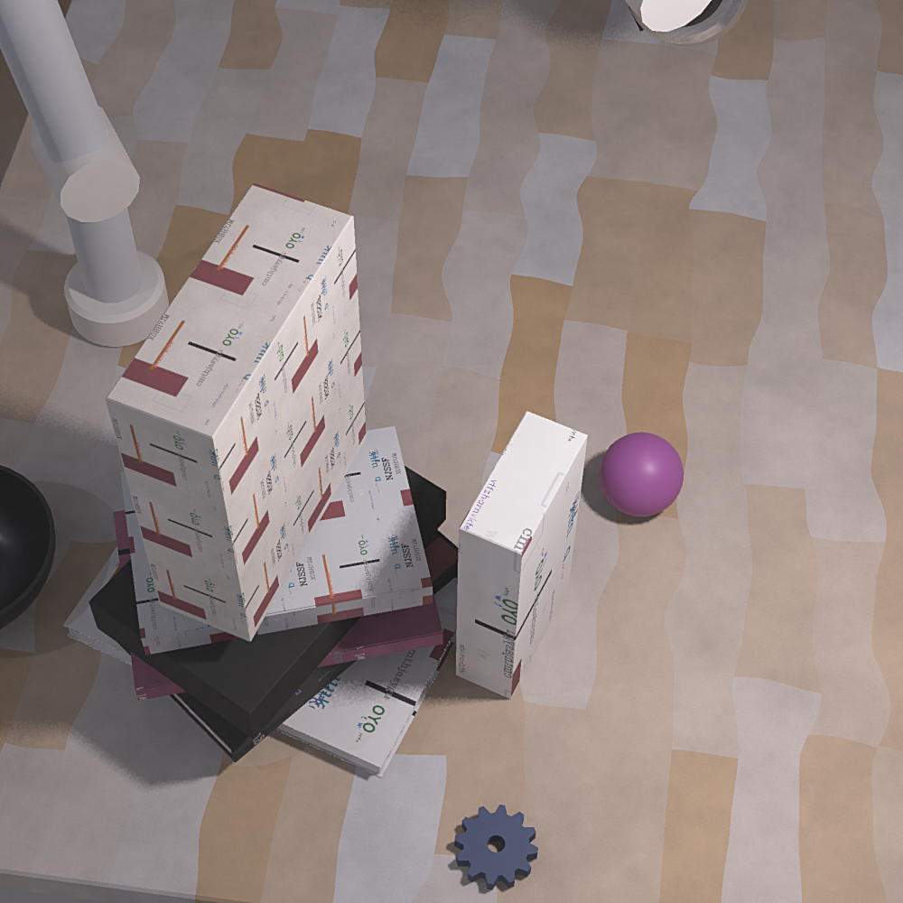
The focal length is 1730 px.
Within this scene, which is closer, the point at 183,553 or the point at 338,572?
the point at 183,553

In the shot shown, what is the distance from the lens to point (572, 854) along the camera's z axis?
1043mm

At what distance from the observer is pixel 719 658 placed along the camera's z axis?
1.12 m

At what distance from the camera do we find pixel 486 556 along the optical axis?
0.97 metres

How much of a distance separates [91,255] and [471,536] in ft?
1.29

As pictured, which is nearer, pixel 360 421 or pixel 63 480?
pixel 360 421

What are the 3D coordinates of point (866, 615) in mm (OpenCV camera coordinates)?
(273, 108, 1138)

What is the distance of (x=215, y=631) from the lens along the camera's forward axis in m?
1.02

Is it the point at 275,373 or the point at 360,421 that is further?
the point at 360,421

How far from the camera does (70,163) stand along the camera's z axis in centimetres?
111.6

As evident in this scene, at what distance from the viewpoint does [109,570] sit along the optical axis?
1136 millimetres

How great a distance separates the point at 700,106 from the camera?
140.4cm

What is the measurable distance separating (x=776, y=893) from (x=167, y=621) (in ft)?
1.30

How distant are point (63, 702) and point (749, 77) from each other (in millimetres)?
751

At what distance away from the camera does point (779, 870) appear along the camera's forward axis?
1038 millimetres

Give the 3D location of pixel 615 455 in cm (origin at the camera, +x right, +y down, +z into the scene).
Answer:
(10.9, 0.3, 114.9)

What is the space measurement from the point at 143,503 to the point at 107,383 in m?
0.34

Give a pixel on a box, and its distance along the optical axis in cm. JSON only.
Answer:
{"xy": [245, 409], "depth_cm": 86.6}
